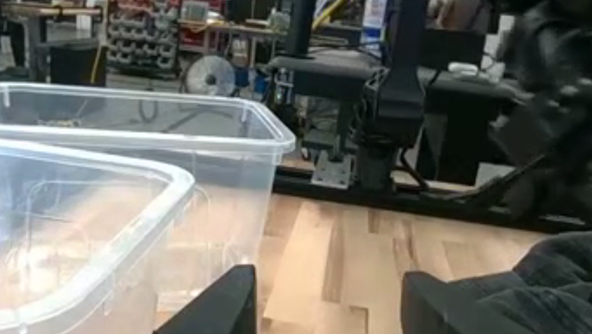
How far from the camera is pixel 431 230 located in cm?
69.9

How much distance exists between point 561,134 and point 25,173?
0.362 meters

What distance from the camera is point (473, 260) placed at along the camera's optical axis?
622 mm

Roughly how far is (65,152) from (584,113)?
345mm

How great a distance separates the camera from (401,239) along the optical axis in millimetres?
664

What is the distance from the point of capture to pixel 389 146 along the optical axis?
76.1cm

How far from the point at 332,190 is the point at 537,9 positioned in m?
0.384

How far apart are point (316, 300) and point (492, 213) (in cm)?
34.8

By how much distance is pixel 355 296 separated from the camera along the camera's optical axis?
0.516m

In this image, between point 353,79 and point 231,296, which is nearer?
point 231,296

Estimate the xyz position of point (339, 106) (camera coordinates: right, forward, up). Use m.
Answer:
(0.067, 0.888, 0.093)

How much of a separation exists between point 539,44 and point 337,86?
1.592 ft

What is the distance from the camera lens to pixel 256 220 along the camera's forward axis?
1.545ft

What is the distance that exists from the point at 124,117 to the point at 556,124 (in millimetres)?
380

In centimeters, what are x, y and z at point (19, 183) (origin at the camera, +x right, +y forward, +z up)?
(-18.7, 37.5, -1.1)

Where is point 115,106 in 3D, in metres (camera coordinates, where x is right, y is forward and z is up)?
(-0.174, 0.542, 0.057)

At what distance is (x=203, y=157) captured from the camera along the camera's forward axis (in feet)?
1.448

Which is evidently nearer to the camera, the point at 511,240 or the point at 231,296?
the point at 231,296

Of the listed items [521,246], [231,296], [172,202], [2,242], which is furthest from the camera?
[521,246]

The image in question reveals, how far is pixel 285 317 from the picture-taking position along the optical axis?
1.540ft

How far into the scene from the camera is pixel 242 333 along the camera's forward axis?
0.265 ft

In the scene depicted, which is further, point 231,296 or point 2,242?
point 2,242

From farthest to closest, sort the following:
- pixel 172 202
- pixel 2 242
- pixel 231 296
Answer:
pixel 2 242
pixel 172 202
pixel 231 296
